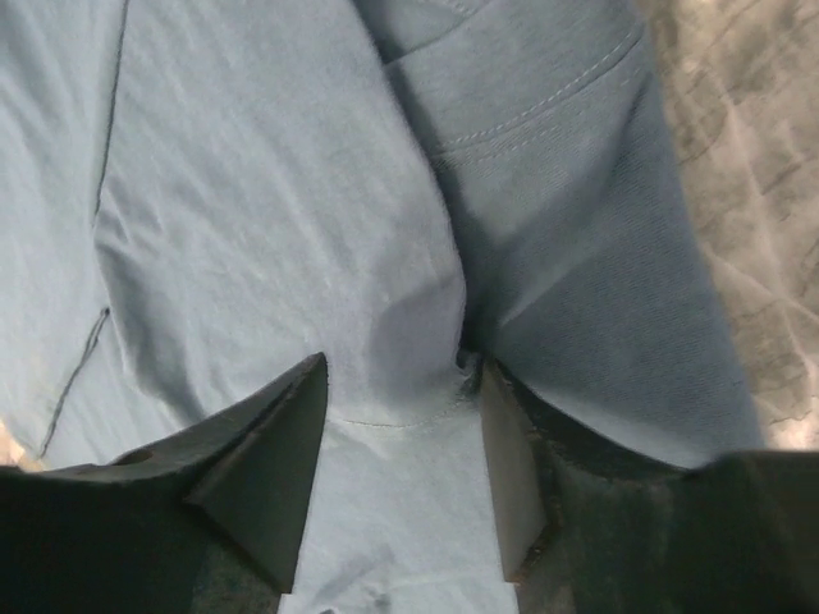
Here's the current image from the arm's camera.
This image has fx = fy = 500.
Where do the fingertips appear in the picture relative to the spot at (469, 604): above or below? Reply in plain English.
In the picture, the fingertips are above the spot at (469, 604).
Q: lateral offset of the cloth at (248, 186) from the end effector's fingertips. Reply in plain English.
5.6cm left.
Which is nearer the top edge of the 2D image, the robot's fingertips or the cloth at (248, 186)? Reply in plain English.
The cloth at (248, 186) is nearer the top of the 2D image than the robot's fingertips.
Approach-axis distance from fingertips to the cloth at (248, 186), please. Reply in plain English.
About 6.5cm.
